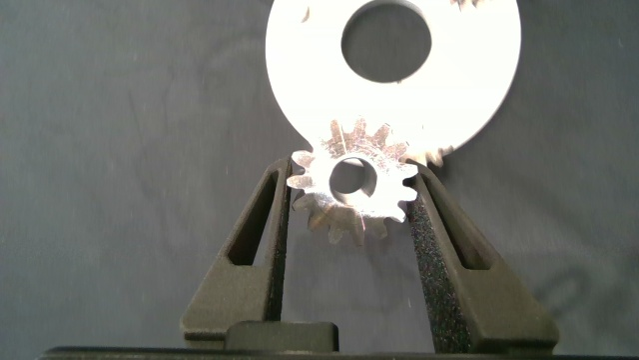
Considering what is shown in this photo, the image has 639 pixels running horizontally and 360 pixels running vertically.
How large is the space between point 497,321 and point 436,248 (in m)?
0.024

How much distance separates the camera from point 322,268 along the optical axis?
19.7 centimetres

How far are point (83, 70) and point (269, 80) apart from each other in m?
0.132

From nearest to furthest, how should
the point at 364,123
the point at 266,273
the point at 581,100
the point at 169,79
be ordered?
the point at 266,273
the point at 364,123
the point at 581,100
the point at 169,79

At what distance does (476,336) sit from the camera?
6.4cm

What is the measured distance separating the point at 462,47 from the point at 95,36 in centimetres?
23.6

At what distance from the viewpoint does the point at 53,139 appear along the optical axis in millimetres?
222

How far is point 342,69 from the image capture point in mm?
188

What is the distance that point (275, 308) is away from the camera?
2.99 inches

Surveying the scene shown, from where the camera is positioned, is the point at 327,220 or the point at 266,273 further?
the point at 327,220

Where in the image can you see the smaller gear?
[349, 182]

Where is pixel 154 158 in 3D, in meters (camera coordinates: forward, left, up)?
(0.212, 0.108, 0.014)

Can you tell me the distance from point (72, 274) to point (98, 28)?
0.169 metres

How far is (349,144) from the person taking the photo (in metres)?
0.103

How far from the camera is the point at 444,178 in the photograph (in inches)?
7.31

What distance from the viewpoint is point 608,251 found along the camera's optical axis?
0.573 ft

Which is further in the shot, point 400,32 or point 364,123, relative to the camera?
point 400,32

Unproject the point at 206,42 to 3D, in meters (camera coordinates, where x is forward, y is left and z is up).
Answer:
(0.206, 0.072, 0.088)
